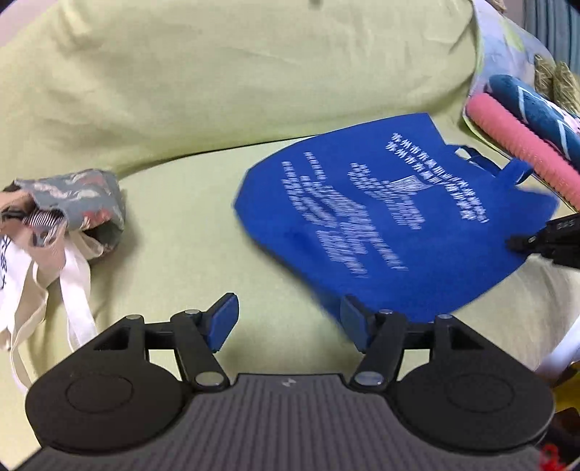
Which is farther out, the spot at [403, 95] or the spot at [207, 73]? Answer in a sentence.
Of the spot at [403, 95] and the spot at [207, 73], the one with the larger depth is the spot at [403, 95].

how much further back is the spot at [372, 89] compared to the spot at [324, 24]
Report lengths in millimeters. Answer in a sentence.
Along the optical axis, the spot at [372, 89] is offset behind the spot at [324, 24] by 123mm.

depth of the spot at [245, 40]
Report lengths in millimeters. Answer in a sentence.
The spot at [245, 40] has a depth from the camera of 444mm.

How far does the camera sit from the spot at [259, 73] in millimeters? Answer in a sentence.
Relative to the camera, the spot at [259, 73] sits at a depth of 500mm.

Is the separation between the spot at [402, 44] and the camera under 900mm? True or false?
True.

